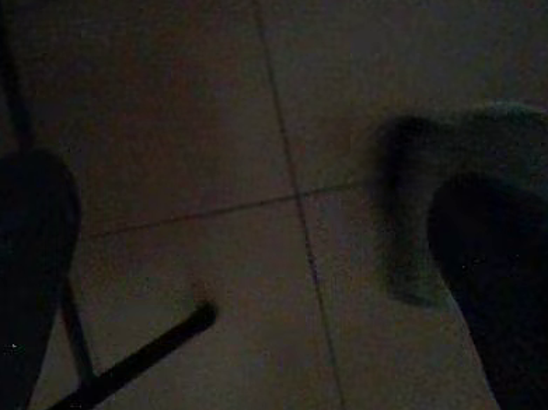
Find the depth of the point at x=3, y=363. A rough figure will do.
Approx. 69 mm.
What depth would a depth sensor at the camera report for the point at x=405, y=111? A rough figure will do.
Approx. 621 mm.
What depth does the camera see the point at x=163, y=213 at? A rough figure will do.
Approx. 677 mm.
Estimate how far from the lens the point at x=352, y=121 is. A rough figure will do.
Approx. 631 mm.
Find the distance between the point at x=231, y=223 and the camera. A rough figure will do.
Approx. 667 mm.
